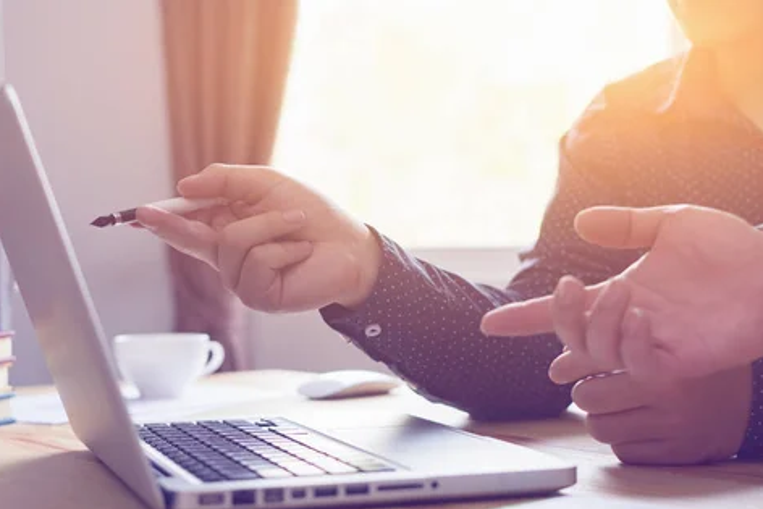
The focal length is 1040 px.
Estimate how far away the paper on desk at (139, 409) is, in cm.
123.5
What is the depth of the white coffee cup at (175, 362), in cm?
133.6
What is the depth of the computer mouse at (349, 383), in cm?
129.9
